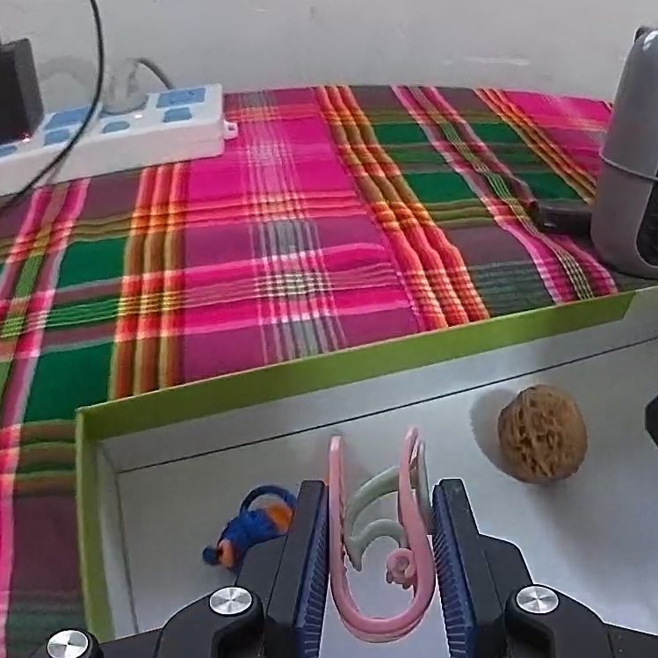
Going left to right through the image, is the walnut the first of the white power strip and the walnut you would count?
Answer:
No.
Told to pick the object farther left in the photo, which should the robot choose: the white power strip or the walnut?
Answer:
The white power strip.
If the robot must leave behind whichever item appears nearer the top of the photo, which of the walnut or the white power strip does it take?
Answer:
The walnut.
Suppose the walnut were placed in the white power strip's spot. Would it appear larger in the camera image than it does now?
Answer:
No.
